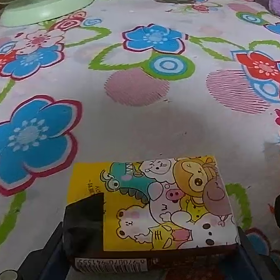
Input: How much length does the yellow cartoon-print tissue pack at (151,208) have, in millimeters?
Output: 72 millimetres
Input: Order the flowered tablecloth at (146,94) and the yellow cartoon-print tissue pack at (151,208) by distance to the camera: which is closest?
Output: The yellow cartoon-print tissue pack
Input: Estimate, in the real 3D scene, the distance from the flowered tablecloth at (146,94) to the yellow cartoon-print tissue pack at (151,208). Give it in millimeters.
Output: 116 millimetres
